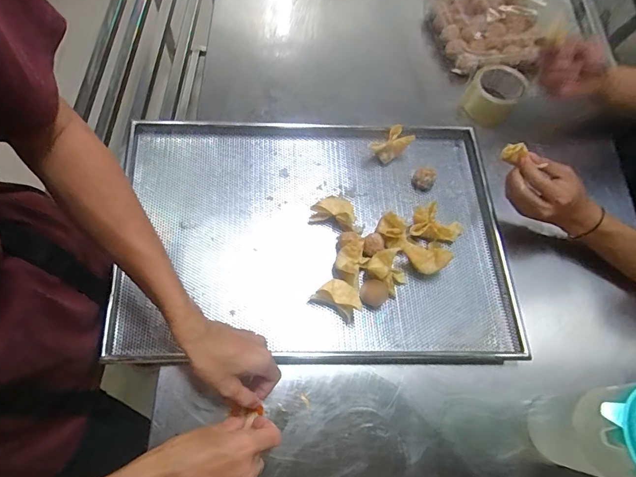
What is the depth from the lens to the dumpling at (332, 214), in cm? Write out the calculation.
Edge pixels: (309, 216), (355, 216)
True span parallel to the image plane ≈ 7.4 cm
Span in the image = 355 − 309 = 46 px
Focal length ≈ 390 px
Depth = focal length × true span / span in the image = 390 × 7.4 / 46 = 62.7 cm
